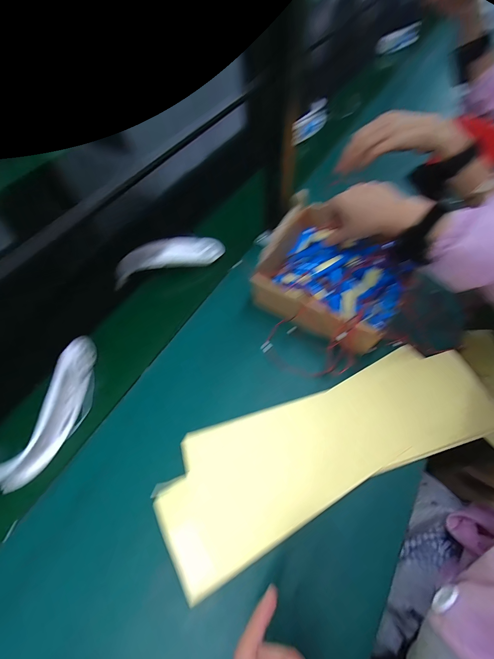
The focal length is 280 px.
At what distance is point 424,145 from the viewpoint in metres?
0.430

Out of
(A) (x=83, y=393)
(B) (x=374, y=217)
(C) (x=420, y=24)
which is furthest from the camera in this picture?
(C) (x=420, y=24)

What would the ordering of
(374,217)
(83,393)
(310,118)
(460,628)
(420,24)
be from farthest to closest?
(420,24) → (310,118) → (83,393) → (374,217) → (460,628)

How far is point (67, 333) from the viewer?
753 mm

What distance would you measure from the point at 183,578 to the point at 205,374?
251mm

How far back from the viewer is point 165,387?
1.495 feet

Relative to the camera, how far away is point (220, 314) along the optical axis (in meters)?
0.469

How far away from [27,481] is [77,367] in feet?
0.516

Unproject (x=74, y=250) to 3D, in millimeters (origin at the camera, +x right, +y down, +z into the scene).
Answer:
(-446, -204, 734)

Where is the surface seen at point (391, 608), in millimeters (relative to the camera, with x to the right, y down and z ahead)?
(164, 316, 322)

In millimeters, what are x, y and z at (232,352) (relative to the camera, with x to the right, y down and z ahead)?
(-23, 37, 461)

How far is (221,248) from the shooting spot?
548mm

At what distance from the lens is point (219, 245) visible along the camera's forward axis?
0.546 m

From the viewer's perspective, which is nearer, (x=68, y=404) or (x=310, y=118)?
(x=68, y=404)

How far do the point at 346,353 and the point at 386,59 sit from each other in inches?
50.97

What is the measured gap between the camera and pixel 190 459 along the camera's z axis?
36.0 centimetres

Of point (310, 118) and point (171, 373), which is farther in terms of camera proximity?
point (310, 118)

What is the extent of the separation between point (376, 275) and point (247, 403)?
29.0 cm

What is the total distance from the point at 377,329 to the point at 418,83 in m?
0.948

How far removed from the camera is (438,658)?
0.585ft

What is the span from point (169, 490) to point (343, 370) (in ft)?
0.873

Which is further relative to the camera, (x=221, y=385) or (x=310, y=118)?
(x=310, y=118)

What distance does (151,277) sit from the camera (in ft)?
1.854
